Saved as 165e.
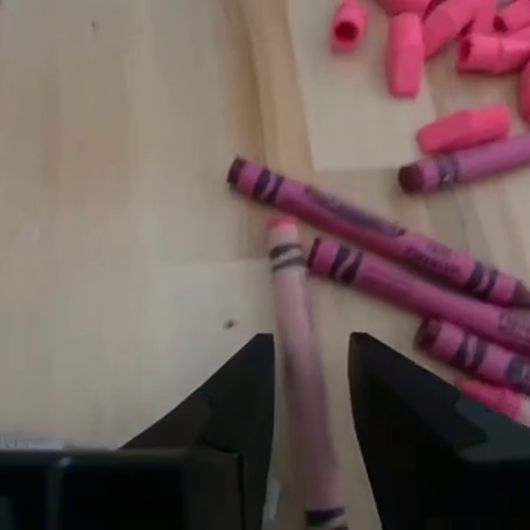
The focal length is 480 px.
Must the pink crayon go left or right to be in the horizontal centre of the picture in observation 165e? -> left
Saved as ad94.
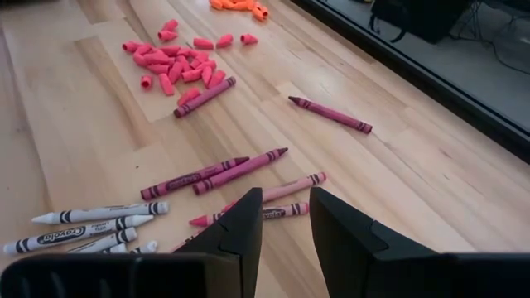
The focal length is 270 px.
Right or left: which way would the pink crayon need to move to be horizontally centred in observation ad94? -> right
